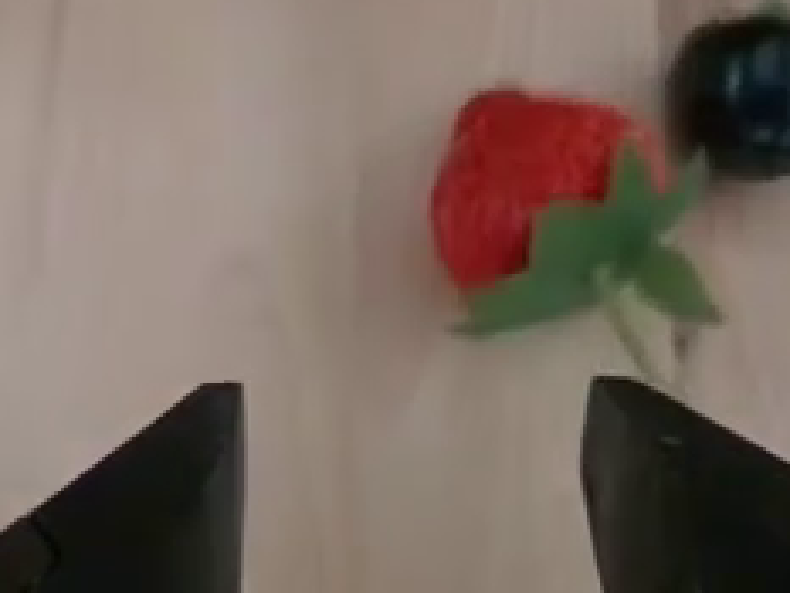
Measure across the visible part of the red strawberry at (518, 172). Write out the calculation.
Real size ≈ 2.9 cm
Endpoints: (431, 221), (627, 112)
Apparent size = √((627 − 431)² + (221 − 112)²) = 224 px
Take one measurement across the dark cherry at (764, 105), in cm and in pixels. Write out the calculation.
Real size ≈ 2.4 cm
Endpoints: (764, 15), (764, 177)
Apparent size = 177 − 15 = 162 px
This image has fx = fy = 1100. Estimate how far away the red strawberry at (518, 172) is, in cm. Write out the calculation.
Depth = focal length × real size ÷ apparent size = 1100 × 2.9 ÷ 224 = 14.2 cm
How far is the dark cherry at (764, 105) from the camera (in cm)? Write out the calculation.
Depth = focal length × real size ÷ apparent size = 1100 × 2.4 ÷ 162 = 16.3 cm
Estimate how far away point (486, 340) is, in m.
0.164
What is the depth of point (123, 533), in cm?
7.2
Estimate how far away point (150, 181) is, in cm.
16.5
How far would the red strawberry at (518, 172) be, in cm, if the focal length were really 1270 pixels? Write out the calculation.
Depth = focal length × real size ÷ apparent size = 1270 × 2.9 ÷ 224 = 16.4 cm
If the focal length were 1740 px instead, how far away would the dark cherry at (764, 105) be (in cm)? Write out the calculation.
Depth = focal length × real size ÷ apparent size = 1740 × 2.4 ÷ 162 = 25.8 cm
